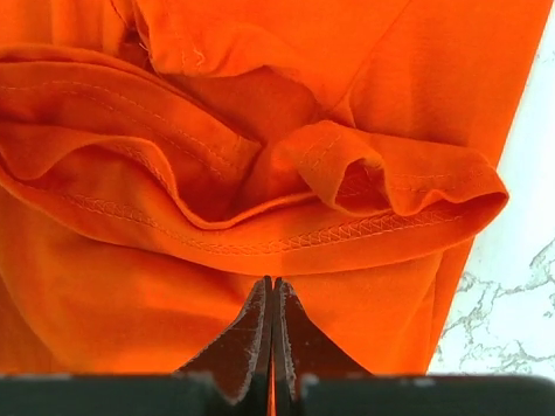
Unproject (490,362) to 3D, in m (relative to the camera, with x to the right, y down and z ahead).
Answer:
(0.102, 0.074, 0.214)

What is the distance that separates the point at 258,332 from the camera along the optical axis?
0.098 metres

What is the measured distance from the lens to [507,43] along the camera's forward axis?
0.603 ft

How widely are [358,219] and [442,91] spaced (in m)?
0.065

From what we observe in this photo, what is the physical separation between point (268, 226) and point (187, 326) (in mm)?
56

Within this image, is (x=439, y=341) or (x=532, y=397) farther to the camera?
(x=439, y=341)

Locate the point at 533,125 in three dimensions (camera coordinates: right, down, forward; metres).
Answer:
(0.109, -0.035, 0.195)

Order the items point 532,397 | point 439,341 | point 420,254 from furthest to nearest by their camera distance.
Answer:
1. point 439,341
2. point 420,254
3. point 532,397

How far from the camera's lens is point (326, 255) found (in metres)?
0.169

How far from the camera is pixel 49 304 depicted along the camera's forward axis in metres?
0.183

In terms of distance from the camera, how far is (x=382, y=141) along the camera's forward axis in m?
0.175

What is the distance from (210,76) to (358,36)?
59 mm

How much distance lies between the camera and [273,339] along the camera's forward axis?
0.096 m

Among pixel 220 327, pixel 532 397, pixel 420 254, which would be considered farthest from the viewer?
pixel 220 327

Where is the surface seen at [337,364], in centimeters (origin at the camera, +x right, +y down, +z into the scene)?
(1.1, 2.8, 8.1)

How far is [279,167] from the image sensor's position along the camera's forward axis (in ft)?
0.557

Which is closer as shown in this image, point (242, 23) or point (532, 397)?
point (532, 397)

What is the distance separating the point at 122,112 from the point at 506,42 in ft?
0.505

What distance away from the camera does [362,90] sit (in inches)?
7.10

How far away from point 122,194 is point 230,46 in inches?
2.79

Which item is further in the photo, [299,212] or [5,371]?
[5,371]

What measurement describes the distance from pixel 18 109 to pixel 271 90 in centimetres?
9.5

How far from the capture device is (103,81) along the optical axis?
170 millimetres
